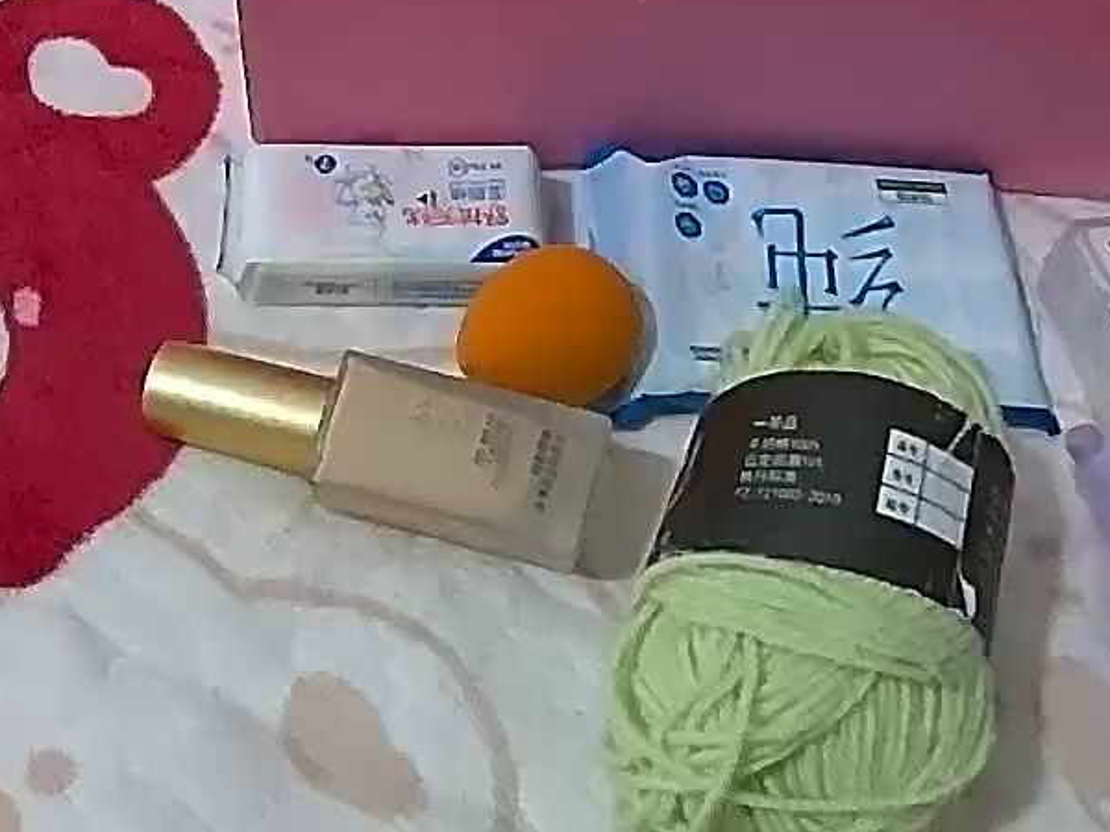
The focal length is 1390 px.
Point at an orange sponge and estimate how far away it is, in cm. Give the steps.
Pixel: (548, 328)
Edges: (473, 301), (652, 347)
Span in pixels = √((652 - 473)² + (347 - 301)²) = 185 px
Real span ≈ 4.5 cm
Depth = focal length · real span / span in pixels = 1390 · 4.5 / 185 = 33.8 cm
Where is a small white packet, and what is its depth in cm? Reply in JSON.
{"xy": [383, 222], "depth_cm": 34.3}
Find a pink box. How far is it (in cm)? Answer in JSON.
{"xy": [733, 17], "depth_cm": 31.7}
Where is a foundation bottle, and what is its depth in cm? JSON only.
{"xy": [419, 452], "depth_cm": 30.5}
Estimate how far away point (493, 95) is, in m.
0.341
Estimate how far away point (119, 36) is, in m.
0.383
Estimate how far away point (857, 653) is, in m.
0.251
